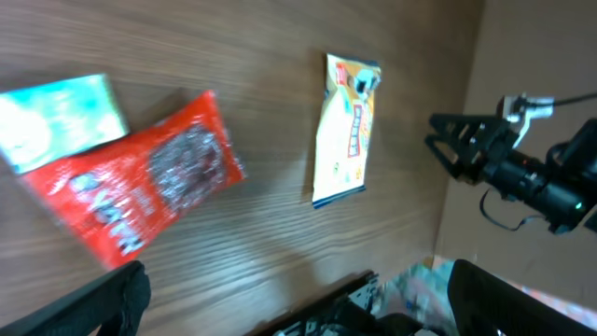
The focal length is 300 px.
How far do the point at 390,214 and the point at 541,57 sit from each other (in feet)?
1.754

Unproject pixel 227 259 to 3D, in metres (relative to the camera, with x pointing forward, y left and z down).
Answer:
(0.389, 0.093, 0.117)

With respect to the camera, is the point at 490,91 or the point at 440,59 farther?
the point at 490,91

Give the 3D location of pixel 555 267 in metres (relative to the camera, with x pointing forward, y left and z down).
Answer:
(0.741, -0.633, 0.244)

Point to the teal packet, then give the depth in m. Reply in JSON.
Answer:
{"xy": [56, 121], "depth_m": 0.217}

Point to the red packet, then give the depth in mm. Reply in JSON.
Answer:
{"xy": [140, 195], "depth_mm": 261}

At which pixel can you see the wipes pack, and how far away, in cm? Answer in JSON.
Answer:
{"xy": [347, 131], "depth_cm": 46.0}

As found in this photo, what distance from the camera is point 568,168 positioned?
1.172ft

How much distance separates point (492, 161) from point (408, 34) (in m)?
0.320

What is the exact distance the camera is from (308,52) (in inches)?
16.05

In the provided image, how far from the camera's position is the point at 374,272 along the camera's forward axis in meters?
0.692

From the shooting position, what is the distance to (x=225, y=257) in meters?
0.387

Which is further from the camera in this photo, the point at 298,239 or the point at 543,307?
the point at 298,239

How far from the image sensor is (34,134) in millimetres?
210

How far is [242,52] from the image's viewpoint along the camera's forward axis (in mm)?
341

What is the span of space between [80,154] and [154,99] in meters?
0.083

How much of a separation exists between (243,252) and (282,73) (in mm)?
240

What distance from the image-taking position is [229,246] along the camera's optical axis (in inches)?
15.27

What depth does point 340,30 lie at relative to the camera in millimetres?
441

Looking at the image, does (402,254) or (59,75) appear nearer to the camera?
(59,75)
